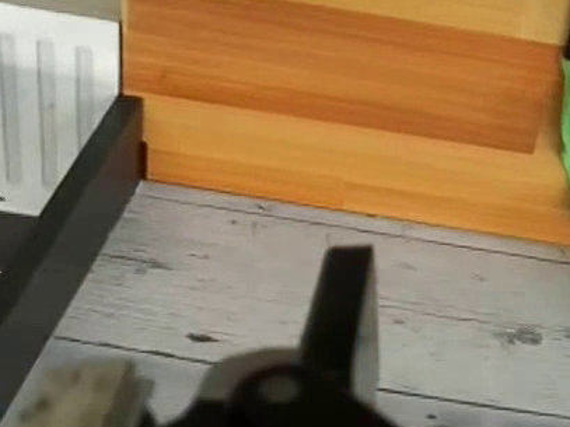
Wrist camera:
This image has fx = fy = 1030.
| the spot at 495,227 distance from lens | 0.57 meters. |
| far object the spot at 223,45 vs the black post at 9,338 | The spot at 223,45. |
| the grey wood-grain panel at 492,338 observed depth | 0.50 meters. |
| the spot at 170,143 depth value | 0.57 meters. |
| range to the spot at 196,252 | 0.54 meters. |
| the spot at 146,224 camera depth | 0.55 meters. |
| the spot at 144,24 camera distance | 0.54 meters. |
